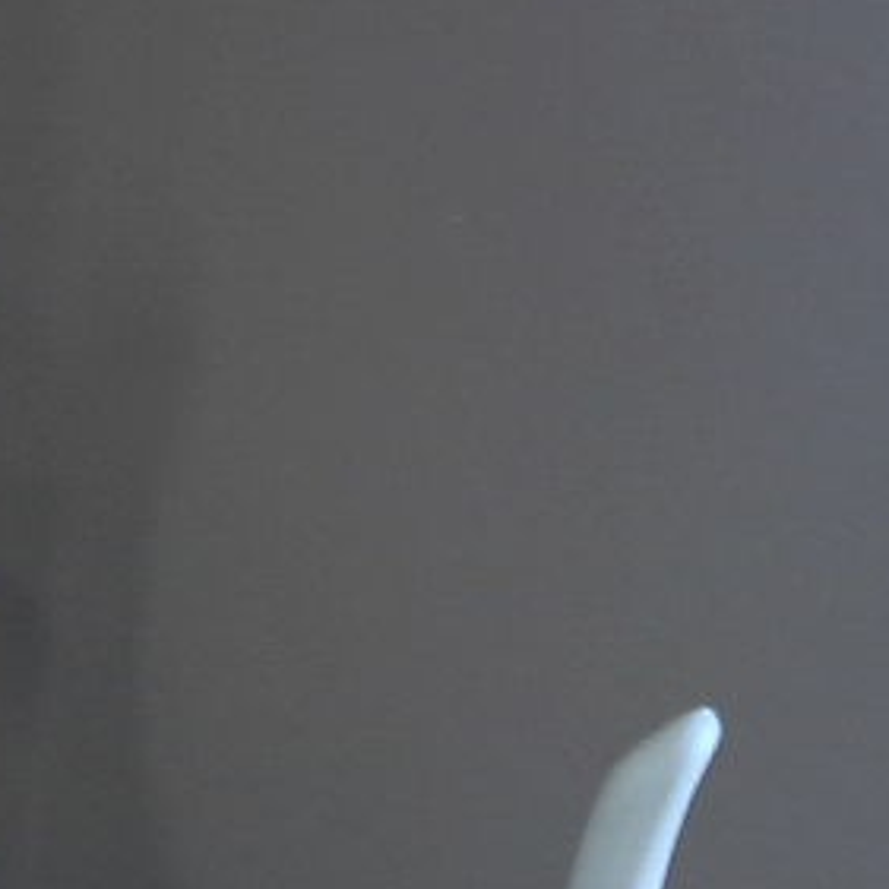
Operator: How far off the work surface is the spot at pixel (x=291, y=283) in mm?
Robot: 0
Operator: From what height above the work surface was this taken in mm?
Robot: 254
